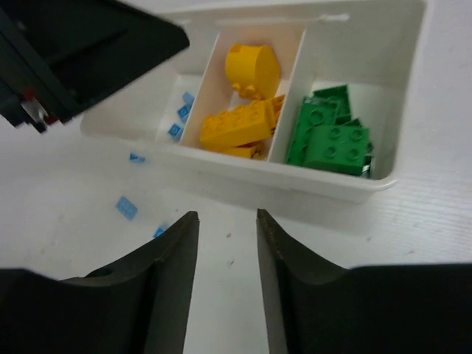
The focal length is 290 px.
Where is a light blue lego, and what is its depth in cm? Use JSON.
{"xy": [187, 97], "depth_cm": 33.9}
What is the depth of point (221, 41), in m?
0.286
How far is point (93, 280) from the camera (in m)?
0.063
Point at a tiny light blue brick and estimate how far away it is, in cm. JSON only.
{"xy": [125, 206], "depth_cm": 35.1}
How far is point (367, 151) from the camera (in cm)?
23.7
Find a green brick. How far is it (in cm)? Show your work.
Location: (336, 149)
Edge pixels: (309, 143), (366, 152)
Size in the image = sqrt((366 - 309)^2 + (152 - 143)^2) = 58 px
Actual size ≈ 4.3 cm
Distance = focal length * actual size / size in the image = 290 * 4.3 / 58 = 21.5 cm
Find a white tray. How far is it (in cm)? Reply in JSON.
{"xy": [361, 44], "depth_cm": 24.0}
